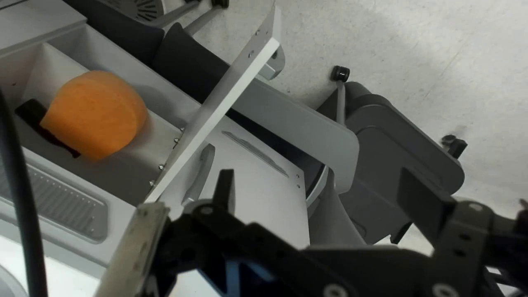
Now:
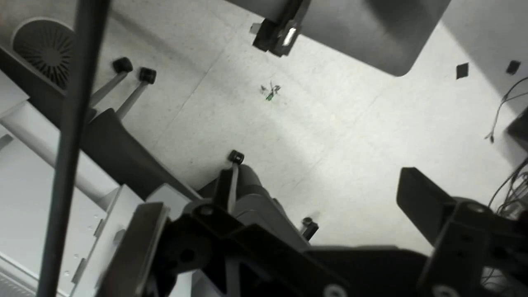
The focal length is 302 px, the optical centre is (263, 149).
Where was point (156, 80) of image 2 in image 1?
[230, 3]
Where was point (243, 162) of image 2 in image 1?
[349, 79]
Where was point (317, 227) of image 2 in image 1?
[464, 145]
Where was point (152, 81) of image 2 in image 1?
[225, 5]
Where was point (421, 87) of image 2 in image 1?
out of view
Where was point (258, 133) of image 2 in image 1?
[362, 36]
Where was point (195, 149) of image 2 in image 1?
[291, 76]
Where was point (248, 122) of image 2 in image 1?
[347, 25]
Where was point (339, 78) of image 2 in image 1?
out of view
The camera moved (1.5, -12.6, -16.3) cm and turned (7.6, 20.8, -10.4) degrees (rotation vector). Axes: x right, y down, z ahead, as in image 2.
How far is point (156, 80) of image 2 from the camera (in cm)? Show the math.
Match in image 1: (230, 3)
Lens distortion: small
Without the rotation = (230, 3) rotated by (-7.6, -20.8, 10.4) degrees = (141, 25)
Shift in y = 25 − 80 = -55 px
Pixels from centre = 25 − 149 = -124 px
Depth = (focal length × move down − pixels from centre × move ahead) ÷ shift = (302 × (-12.6) − (-124) × (-16.3)) ÷ (-55) = (-3805.2 − 2021.2) ÷ (-55) = -5826.4 ÷ (-55) = 105.9 cm
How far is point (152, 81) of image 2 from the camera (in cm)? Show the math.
Match in image 1: (225, 5)
Lens distortion: small
Without the rotation = (225, 5) rotated by (-7.6, -20.8, 10.4) degrees = (135, 25)
Shift in y = 25 − 81 = -56 px
Pixels from centre = 25 − 149 = -124 px
Depth = (focal length × move down − pixels from centre × move ahead) ÷ shift = (302 × (-12.6) − (-124) × (-16.3)) ÷ (-56) = (-3805.2 − 2021.2) ÷ (-56) = -5826.4 ÷ (-56) = 104.0 cm
